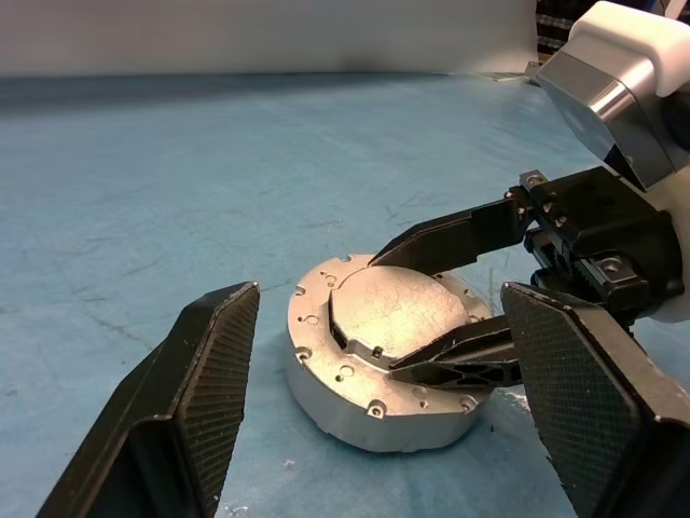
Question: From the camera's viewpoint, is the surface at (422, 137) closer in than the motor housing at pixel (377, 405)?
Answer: No

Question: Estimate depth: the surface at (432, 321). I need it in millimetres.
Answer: 183 millimetres

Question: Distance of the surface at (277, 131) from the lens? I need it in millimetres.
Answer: 447 millimetres

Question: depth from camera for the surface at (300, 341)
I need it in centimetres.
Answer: 17 centimetres

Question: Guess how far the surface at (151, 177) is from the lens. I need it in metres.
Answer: 0.33 metres

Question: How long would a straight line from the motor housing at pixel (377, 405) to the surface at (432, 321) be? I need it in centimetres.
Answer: 4 centimetres

